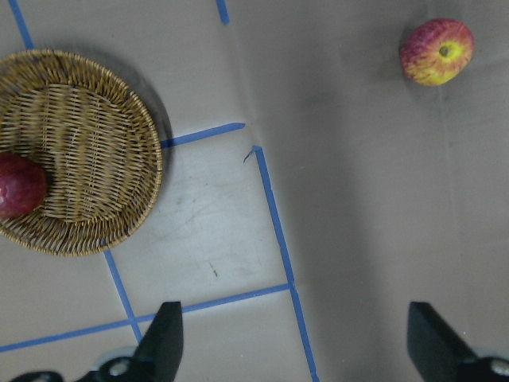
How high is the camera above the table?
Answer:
47 cm
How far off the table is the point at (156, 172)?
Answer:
3 cm
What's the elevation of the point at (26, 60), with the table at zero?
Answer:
4 cm
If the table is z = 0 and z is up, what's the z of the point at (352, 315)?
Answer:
0 cm
